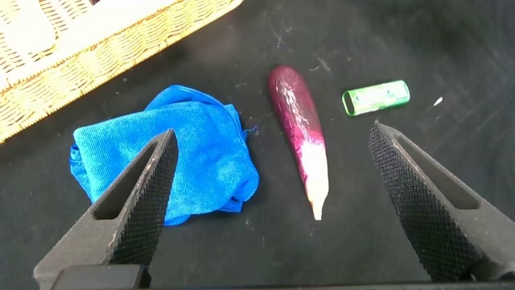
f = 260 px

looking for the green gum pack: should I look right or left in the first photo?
right
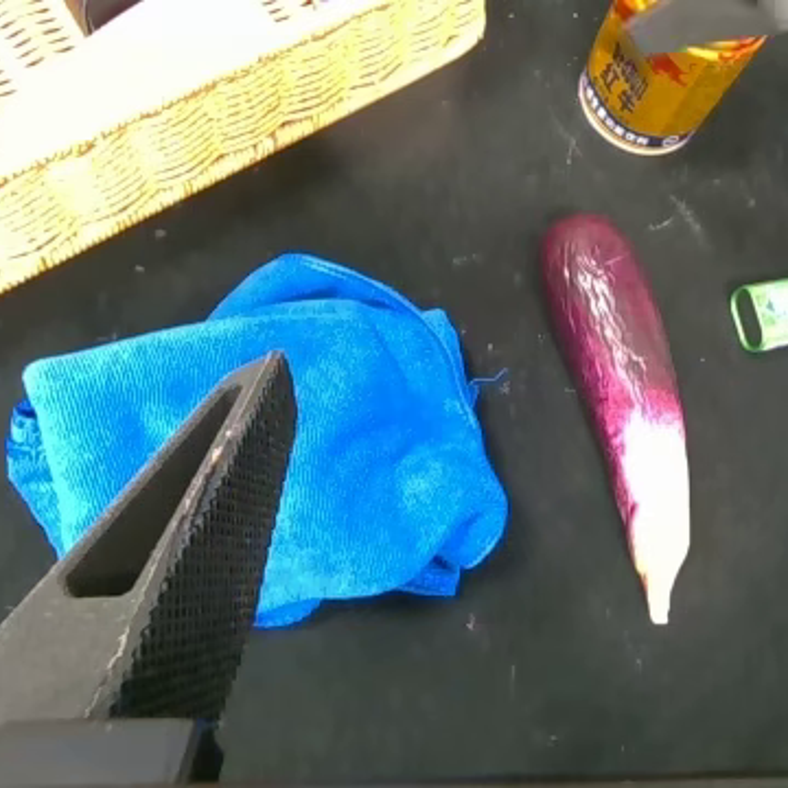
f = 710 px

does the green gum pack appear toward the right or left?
right
